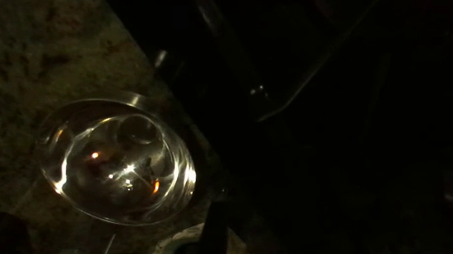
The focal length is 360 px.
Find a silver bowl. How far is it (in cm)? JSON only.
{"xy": [114, 155], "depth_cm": 30.4}
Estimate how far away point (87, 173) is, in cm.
30.5
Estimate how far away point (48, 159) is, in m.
0.293
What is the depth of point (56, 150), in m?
0.292
